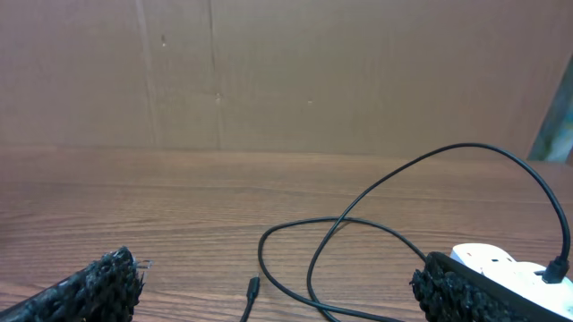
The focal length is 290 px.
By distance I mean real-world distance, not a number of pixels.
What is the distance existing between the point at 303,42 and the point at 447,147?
0.36m

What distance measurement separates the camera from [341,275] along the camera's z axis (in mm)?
330

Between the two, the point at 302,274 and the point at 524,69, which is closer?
the point at 302,274

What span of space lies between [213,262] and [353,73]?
428 mm

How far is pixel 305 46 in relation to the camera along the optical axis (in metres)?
0.56

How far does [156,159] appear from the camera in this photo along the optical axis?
60.0cm

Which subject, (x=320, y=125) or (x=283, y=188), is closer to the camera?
(x=283, y=188)

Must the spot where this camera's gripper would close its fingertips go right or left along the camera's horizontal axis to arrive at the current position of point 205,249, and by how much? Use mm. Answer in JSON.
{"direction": "left", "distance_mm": 98}

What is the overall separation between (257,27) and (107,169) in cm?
39.7

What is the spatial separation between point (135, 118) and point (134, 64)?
0.11 metres

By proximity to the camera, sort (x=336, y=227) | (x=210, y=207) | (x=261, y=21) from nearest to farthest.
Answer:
(x=336, y=227)
(x=210, y=207)
(x=261, y=21)

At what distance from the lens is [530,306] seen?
6.1cm

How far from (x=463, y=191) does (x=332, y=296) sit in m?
0.33

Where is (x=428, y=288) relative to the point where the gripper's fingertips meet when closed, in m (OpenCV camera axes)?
(0.046, 0.006, -0.004)

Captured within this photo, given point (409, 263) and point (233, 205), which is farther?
point (233, 205)

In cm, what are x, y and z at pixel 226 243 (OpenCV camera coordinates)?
(-7.5, 10.9, 37.5)

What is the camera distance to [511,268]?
296 millimetres

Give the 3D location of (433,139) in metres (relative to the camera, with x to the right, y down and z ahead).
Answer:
(0.318, -0.044, 0.614)

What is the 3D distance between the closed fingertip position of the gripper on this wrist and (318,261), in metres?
0.27

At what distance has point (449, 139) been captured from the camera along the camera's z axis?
2.009ft

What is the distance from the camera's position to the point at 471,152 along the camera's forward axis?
62.2 centimetres

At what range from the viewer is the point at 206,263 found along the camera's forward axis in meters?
0.34

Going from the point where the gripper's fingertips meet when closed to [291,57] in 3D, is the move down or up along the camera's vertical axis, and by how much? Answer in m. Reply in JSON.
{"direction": "up", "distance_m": 0.233}

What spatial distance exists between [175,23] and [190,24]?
3.0 cm

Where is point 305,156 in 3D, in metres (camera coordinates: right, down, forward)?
(0.047, -0.008, 0.623)

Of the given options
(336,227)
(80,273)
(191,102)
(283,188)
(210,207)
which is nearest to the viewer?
(80,273)

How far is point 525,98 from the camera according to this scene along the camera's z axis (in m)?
0.57
